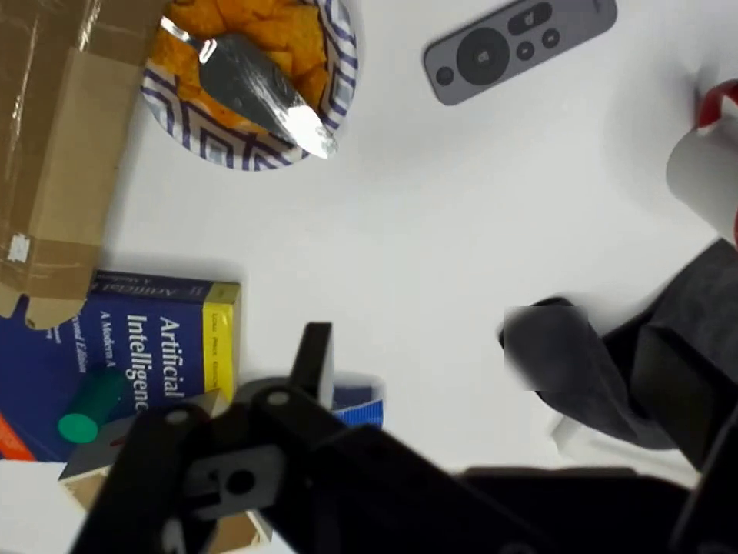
<question>What's the depth of point (511, 380) in this frame? [cm] Answer in JSON.</question>
<answer>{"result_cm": 56.5}</answer>
<question>Looking at this photo, what's the depth of point (560, 363)? [cm] Answer in JSON.</question>
<answer>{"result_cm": 52.7}</answer>
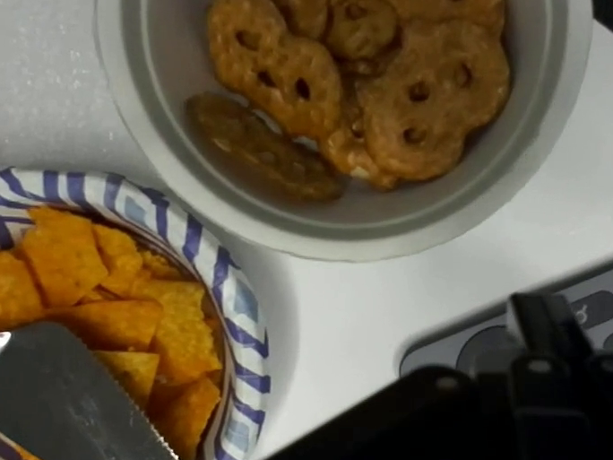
<question>What's the depth of point (57, 3) in this frame? [cm] Answer in JSON.</question>
<answer>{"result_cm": 27.2}</answer>
<question>Looking at this photo, what's the depth of point (430, 242)? [cm] Answer in JSON.</question>
<answer>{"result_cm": 21.2}</answer>
